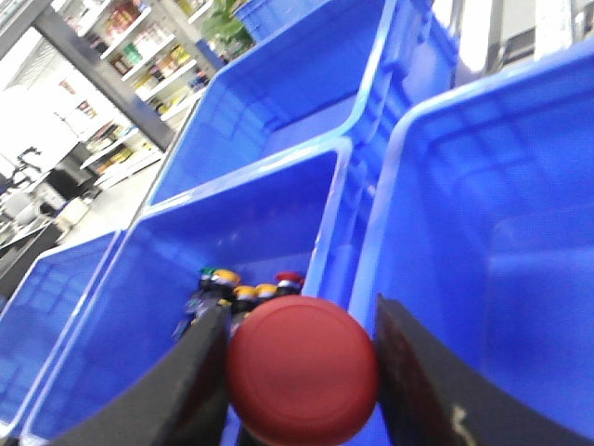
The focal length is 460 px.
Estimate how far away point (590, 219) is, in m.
0.395
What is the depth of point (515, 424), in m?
0.064
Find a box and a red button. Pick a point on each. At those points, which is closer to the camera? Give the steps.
Box: pixel (483, 242), depth ≈ 43.8 cm
Red button: pixel (303, 370), depth ≈ 10.6 cm
Compare the depths: 10.6 < 43.8
Closer to the camera: red button
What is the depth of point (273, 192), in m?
0.532
